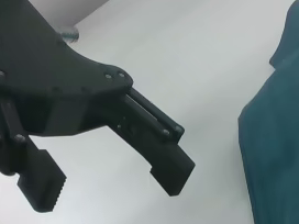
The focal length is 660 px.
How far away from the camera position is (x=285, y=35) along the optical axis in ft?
1.623

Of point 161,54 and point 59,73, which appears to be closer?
point 59,73

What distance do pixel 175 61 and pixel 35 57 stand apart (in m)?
0.280

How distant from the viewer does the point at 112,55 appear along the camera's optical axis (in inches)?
26.49

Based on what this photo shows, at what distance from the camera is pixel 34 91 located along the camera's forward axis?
0.307m

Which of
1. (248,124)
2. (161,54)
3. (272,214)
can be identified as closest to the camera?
(272,214)

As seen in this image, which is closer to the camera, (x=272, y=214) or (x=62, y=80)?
(x=62, y=80)

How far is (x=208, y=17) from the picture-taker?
2.016 ft

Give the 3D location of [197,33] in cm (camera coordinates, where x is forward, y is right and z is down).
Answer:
(60.5, 4.3, -7.0)

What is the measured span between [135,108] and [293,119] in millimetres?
138

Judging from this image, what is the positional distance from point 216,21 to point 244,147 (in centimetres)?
19.5

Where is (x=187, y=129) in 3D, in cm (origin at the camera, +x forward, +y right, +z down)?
(50.3, 2.9, 1.3)

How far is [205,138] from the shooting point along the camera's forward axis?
1.574 ft

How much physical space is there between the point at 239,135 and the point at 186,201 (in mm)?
57

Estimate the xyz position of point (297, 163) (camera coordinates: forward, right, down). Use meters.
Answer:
(0.403, 0.090, 0.031)

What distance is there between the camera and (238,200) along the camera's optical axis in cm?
41.4

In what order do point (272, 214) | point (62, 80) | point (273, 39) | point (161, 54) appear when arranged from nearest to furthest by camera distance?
1. point (62, 80)
2. point (272, 214)
3. point (273, 39)
4. point (161, 54)

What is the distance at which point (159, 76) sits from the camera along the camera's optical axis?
58.8 cm

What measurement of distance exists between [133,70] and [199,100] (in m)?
0.119

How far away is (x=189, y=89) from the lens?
0.542 metres

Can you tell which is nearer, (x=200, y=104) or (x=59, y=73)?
(x=59, y=73)

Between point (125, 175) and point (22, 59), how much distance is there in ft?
0.667

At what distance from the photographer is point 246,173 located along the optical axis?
0.421 m
